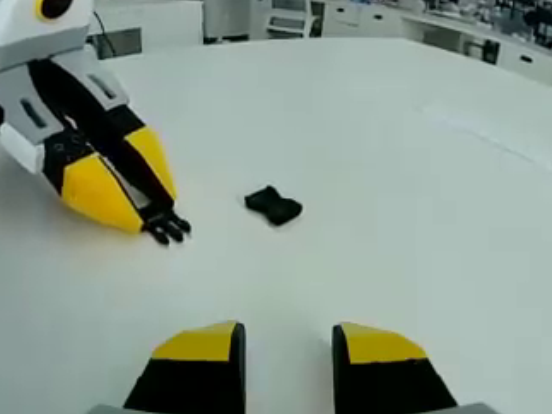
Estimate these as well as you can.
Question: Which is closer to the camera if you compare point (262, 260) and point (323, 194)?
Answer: point (262, 260)

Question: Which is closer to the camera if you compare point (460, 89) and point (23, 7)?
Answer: point (23, 7)

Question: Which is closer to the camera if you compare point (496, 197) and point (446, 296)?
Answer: point (446, 296)

